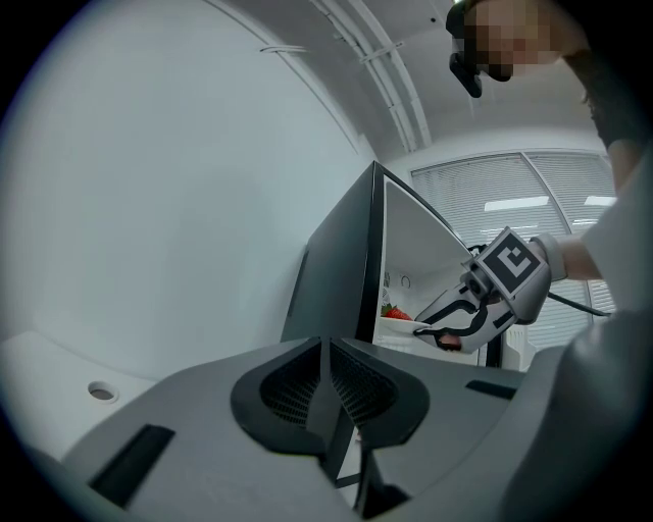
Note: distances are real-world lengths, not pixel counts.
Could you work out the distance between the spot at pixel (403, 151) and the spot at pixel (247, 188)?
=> 177 cm
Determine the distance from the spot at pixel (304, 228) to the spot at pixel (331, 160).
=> 47 cm
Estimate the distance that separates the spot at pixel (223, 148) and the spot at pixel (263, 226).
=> 26 cm
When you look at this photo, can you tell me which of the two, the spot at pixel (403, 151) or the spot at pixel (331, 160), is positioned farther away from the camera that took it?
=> The spot at pixel (403, 151)
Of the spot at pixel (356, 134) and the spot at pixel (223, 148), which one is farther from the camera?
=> The spot at pixel (356, 134)
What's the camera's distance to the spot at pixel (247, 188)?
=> 38 cm
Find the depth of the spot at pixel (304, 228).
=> 53 cm
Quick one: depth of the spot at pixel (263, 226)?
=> 41 cm
